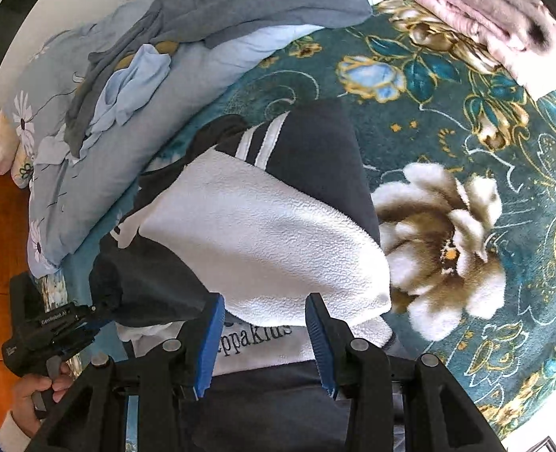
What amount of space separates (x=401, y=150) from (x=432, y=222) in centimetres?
6.8

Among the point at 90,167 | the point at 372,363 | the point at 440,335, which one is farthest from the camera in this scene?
the point at 90,167

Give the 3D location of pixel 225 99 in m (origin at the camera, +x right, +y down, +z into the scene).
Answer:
(-0.062, -0.157, 0.270)

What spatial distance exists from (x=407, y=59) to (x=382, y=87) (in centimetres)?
5.9

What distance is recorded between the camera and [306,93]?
23.0 cm

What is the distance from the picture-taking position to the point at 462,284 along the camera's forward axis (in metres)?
0.157

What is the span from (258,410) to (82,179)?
47.1 centimetres

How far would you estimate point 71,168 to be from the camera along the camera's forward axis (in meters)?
0.379

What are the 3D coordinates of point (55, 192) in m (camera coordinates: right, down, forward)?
(-0.533, -0.089, 0.404)

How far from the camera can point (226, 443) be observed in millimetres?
191

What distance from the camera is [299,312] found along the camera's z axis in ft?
0.481

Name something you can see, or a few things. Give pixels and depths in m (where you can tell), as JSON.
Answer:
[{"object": "teal floral plush blanket", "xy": [463, 130]}, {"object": "pale blue flower-print duvet", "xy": [78, 186], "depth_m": 0.355}]

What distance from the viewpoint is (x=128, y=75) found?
282 millimetres

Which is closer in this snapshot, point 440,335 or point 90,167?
point 440,335

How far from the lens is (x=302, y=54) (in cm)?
23.9

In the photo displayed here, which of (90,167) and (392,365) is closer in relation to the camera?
(392,365)

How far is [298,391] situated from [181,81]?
365 millimetres

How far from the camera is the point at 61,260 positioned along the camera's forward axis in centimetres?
43.6
